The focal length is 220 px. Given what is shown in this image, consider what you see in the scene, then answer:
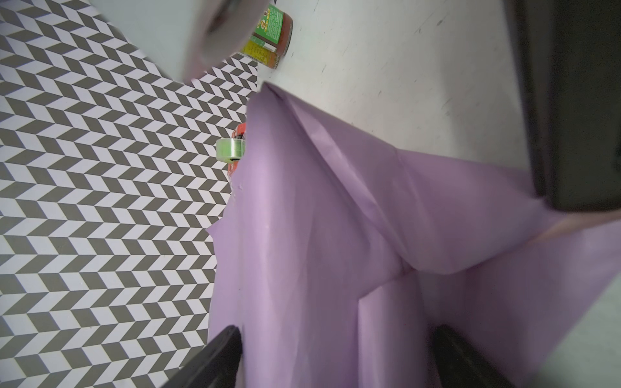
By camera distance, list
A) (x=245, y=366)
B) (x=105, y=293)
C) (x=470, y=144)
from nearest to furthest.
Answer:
(x=245, y=366) < (x=470, y=144) < (x=105, y=293)

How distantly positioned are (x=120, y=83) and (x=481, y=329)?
661 mm

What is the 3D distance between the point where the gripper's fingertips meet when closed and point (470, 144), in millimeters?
100

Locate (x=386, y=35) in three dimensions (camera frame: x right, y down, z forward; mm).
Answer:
(42, -109, 150)

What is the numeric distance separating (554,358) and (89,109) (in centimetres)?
65.4

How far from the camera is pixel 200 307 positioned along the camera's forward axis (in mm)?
409

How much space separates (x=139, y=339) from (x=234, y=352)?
0.418 metres

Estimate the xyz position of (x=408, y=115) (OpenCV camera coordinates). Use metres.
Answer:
(0.048, -0.049, 0.127)

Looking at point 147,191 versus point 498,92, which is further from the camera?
point 147,191

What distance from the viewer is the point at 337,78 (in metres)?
0.200

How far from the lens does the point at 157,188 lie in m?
0.428

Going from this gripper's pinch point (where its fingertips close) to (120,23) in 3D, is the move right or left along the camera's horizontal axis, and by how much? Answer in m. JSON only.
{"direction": "left", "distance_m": 0.044}

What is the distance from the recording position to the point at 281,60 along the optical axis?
36.2cm

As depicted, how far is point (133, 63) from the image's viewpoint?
463mm

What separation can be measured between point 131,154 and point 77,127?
87mm

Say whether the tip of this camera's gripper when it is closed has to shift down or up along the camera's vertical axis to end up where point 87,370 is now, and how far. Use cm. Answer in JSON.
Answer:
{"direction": "down", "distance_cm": 17.9}

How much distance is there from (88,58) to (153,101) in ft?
0.395

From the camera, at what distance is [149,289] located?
1.253 ft

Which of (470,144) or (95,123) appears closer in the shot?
(470,144)

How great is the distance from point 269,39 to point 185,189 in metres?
0.318

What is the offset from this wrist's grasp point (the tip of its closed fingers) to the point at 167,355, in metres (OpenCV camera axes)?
(-0.272, 0.190, 0.274)

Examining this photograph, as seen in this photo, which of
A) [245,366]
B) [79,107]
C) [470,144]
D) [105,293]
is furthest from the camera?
[79,107]

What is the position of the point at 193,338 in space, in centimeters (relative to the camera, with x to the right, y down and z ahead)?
(-24.0, 22.6, 39.0)

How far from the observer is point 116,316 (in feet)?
1.157

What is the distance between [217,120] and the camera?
0.520 m

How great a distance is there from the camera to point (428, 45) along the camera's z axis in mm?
120

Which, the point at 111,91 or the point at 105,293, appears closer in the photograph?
the point at 105,293
